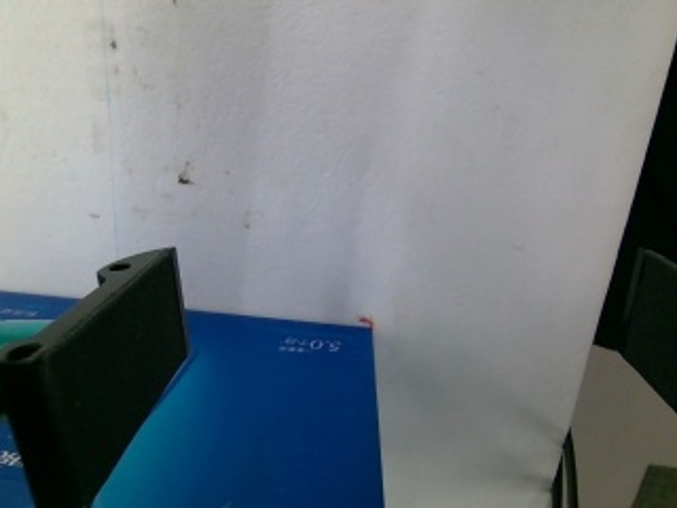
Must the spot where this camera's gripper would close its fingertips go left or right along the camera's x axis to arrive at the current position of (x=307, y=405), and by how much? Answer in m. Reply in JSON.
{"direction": "left", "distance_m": 0.029}

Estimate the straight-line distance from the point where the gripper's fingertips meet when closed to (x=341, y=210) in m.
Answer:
0.154

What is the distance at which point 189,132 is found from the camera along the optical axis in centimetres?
25.3

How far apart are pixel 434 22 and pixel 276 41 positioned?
0.083 meters

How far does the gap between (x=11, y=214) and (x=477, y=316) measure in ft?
0.916

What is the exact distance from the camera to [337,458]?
175mm

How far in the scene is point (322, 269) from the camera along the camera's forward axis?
0.273 m

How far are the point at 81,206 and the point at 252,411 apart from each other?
16.1 cm

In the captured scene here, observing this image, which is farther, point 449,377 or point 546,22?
point 449,377

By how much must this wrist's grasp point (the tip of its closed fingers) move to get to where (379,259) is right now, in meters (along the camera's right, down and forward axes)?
(0.009, -0.003, 0.158)

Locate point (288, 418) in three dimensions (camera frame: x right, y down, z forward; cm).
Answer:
(-2.1, 6.9, 19.5)

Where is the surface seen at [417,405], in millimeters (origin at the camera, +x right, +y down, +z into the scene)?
(52, 99, 297)

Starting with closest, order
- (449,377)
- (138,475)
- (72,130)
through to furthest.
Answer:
(138,475)
(72,130)
(449,377)

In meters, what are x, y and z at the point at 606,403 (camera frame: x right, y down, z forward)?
(0.235, 0.131, 0.388)

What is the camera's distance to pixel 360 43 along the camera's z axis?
23.8cm

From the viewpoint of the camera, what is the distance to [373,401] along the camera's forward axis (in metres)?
0.213

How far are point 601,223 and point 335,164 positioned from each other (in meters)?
0.160

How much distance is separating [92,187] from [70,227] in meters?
0.028

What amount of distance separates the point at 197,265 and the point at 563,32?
0.239 m

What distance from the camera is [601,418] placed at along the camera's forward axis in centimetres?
39.2

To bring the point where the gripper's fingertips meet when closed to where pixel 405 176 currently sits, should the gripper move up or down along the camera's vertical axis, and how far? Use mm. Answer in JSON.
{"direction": "up", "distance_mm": 50}

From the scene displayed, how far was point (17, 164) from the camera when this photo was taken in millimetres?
261

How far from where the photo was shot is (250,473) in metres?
0.164

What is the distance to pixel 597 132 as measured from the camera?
24.7cm

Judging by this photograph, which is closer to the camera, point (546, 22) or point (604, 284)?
point (546, 22)

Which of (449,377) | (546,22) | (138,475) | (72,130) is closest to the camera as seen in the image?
(138,475)
